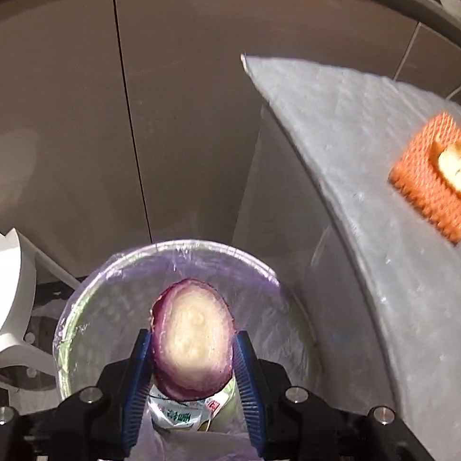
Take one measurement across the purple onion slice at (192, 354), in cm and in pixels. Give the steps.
Actual size ≈ 4.7 cm
Edges: (191, 401), (195, 279)
Apparent size = √((195 − 191)² + (401 − 279)²) = 122 px
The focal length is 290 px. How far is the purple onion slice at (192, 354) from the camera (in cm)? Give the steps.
Distance = focal length × actual size / apparent size = 290 × 4.7 / 122 = 11.2 cm
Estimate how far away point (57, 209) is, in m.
0.527
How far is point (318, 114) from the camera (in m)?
0.200
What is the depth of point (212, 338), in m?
0.111
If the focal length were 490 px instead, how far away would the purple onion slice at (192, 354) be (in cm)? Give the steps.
Distance = focal length × actual size / apparent size = 490 × 4.7 / 122 = 18.9 cm
